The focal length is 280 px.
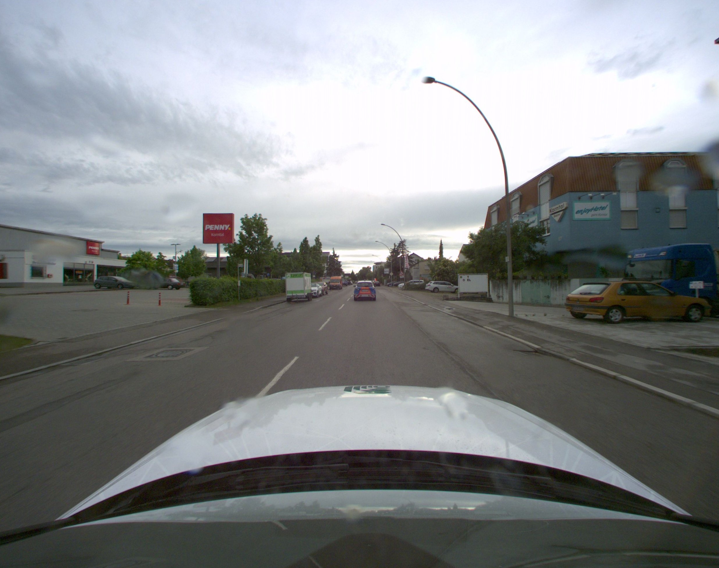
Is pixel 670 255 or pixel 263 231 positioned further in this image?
pixel 263 231

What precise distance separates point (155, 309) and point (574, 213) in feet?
94.4

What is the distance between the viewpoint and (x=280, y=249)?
3316cm

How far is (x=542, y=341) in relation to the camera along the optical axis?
7.04 meters

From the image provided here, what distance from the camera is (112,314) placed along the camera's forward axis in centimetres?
1262

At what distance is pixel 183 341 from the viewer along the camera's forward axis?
7879 millimetres

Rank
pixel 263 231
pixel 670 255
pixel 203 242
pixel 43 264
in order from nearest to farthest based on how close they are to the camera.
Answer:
pixel 670 255 < pixel 203 242 < pixel 263 231 < pixel 43 264

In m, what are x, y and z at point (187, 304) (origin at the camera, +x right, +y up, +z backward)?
(-10.23, -1.19, -16.85)

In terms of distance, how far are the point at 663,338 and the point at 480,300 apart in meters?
14.8

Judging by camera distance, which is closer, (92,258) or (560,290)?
(560,290)

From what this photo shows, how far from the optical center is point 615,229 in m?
21.4

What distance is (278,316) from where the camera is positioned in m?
12.8

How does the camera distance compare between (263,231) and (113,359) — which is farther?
(263,231)

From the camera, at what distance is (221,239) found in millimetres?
18930

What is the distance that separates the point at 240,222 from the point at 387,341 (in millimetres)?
21556

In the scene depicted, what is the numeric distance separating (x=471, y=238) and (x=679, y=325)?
22.9 m

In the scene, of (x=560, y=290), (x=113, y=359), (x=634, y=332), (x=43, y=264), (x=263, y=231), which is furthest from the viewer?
(x=43, y=264)

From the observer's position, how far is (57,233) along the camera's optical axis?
4104 centimetres

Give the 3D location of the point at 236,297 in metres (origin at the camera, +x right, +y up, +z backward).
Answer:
(-9.12, -1.02, -21.08)

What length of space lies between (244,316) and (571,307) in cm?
1379

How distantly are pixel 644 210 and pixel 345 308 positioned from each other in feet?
80.6

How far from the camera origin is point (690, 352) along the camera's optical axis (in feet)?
19.0

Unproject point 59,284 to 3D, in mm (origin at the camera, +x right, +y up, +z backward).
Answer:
(-38568, -2, -36598)
